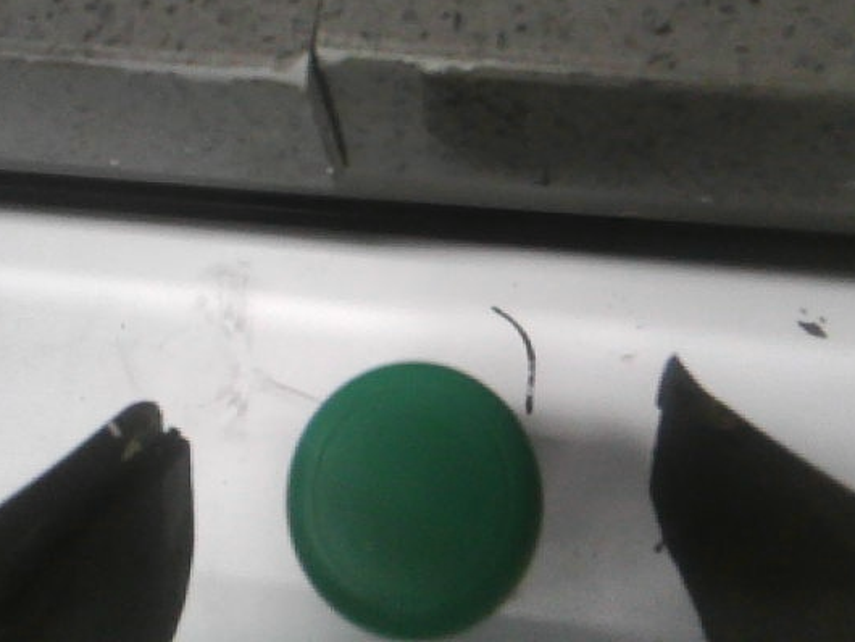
<question>What's the planar correction from the current tool axis to the green cap seen at (417, 499)? I need it in centimetres.</question>
<answer>left: 0.0 centimeters, down: 0.7 centimeters</answer>
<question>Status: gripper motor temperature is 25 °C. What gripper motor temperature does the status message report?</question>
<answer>The reported gripper motor temperature is 25 °C.</answer>
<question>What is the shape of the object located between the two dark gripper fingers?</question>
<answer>The object appears round.</answer>
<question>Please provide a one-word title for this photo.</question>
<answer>Gripper</answer>
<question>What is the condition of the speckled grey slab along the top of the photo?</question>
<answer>The slab is cracked, with a visible split running down its front edge.</answer>
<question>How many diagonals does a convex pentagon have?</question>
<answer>Five diagonals</answer>
